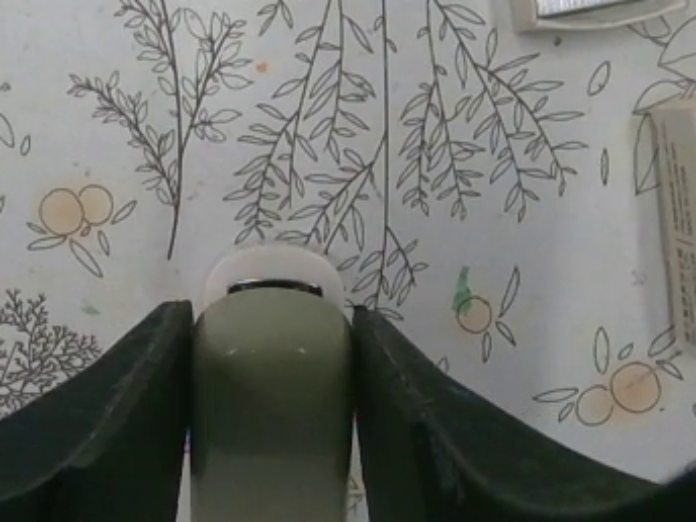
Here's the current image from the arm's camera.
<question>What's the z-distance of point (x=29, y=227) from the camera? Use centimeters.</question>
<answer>Approx. 16.7 cm</answer>
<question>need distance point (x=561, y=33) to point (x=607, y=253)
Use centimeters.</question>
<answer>Approx. 4.9 cm</answer>
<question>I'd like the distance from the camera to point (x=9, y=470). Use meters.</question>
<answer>Approx. 0.071 m</answer>
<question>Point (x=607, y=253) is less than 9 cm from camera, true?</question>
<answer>No</answer>
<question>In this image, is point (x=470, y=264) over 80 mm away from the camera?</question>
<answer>Yes</answer>
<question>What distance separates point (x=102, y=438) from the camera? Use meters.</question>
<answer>Approx. 0.086 m</answer>
